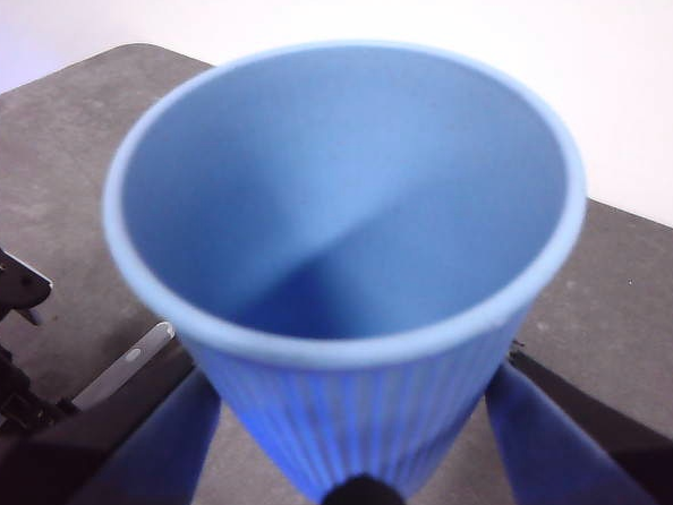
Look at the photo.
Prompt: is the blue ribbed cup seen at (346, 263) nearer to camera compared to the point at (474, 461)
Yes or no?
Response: yes

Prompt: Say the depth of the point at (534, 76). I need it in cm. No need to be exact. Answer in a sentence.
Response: That's 66 cm.

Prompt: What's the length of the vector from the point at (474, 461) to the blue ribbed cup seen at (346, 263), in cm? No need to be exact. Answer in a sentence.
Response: It's about 36 cm.

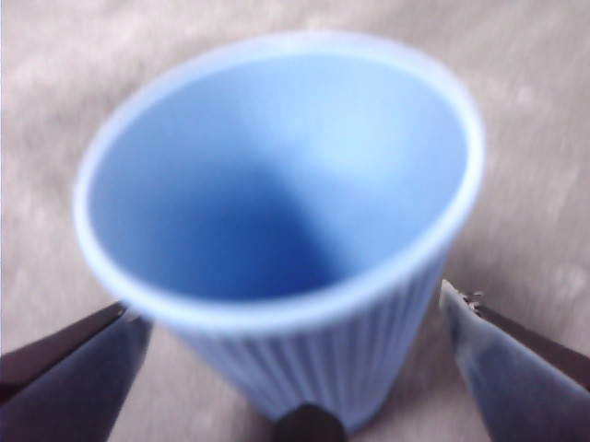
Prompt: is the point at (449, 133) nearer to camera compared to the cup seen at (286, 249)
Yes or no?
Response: yes

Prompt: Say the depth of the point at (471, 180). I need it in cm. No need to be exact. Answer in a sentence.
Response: That's 8 cm.

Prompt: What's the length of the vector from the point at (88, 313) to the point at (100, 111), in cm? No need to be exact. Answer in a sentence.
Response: It's about 18 cm.

